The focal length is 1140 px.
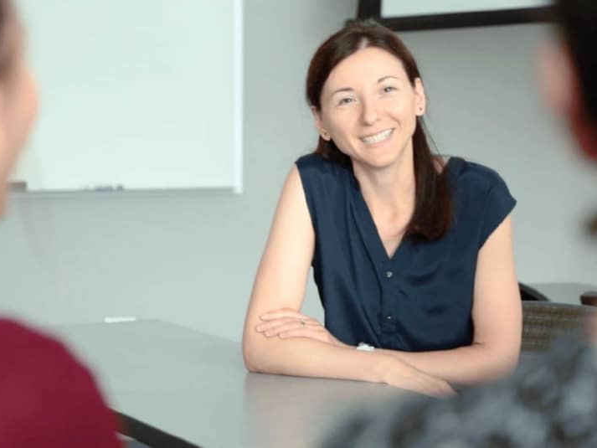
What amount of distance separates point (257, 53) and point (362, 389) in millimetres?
2870

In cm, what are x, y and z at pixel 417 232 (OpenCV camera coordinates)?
(29, 2, 272)

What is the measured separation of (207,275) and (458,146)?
1.33m

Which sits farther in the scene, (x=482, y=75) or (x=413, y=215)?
(x=482, y=75)

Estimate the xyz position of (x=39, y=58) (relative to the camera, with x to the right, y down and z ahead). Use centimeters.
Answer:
(-95, -61, 419)

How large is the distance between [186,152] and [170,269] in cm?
51

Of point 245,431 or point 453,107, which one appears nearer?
point 245,431

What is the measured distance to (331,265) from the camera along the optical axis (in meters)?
2.75

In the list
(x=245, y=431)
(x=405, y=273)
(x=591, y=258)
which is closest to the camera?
(x=591, y=258)

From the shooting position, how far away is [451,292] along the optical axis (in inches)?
106

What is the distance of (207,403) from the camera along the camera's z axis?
2.05 metres

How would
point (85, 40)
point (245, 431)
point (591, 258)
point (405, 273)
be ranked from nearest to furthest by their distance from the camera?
point (591, 258) → point (245, 431) → point (405, 273) → point (85, 40)

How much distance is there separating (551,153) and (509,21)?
893mm

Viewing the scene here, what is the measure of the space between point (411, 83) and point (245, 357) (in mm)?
819

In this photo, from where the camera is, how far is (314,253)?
2.81 meters

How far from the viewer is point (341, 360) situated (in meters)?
2.28

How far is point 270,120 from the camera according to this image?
4927 millimetres

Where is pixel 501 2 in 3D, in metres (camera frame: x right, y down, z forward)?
(0.81, -0.89, 4.53)

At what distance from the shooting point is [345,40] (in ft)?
8.90

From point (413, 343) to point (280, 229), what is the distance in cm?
42

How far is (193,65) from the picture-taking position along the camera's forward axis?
15.0ft

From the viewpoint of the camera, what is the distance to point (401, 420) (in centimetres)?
71

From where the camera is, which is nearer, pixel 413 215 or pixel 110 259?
pixel 413 215
